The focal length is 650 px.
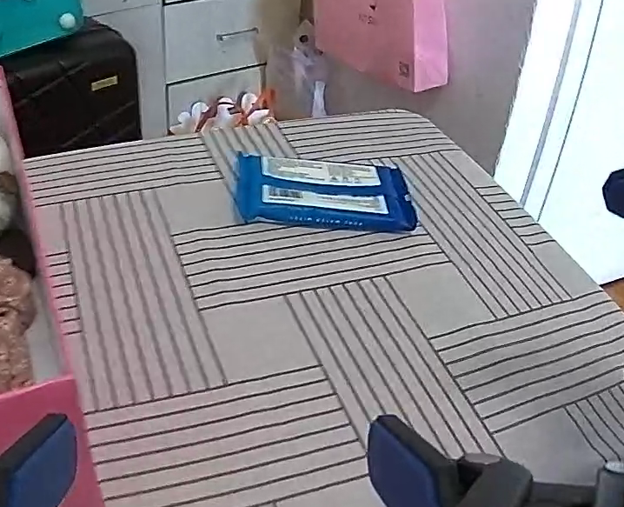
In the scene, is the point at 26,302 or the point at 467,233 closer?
the point at 26,302

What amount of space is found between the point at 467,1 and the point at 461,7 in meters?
0.02

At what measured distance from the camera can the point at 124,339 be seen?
1.189 ft

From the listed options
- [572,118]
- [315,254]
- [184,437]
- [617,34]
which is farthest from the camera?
[572,118]

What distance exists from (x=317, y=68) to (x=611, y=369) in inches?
44.01

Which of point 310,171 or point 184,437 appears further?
point 310,171

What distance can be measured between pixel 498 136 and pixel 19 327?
885mm

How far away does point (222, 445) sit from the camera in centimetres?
31.5

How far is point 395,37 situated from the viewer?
107.2 centimetres

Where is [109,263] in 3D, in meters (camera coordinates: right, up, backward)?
(-0.131, -0.006, -0.410)

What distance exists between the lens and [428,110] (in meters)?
1.16

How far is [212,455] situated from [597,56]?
966 mm

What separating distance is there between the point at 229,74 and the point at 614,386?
1.22 m

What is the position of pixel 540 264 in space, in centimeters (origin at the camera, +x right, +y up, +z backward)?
(17.0, -0.7, -46.2)

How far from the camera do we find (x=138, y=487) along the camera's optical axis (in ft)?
0.95

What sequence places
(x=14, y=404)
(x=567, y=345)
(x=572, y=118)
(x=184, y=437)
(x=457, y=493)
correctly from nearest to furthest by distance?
(x=457, y=493), (x=14, y=404), (x=184, y=437), (x=567, y=345), (x=572, y=118)

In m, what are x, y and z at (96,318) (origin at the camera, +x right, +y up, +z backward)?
(-0.128, -0.039, -0.371)

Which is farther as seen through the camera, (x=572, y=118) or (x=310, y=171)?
(x=572, y=118)

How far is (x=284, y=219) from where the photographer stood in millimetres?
458

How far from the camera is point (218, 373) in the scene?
351 mm

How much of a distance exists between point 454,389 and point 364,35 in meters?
0.91

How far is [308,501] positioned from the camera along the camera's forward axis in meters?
0.30

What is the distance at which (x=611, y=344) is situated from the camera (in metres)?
0.41
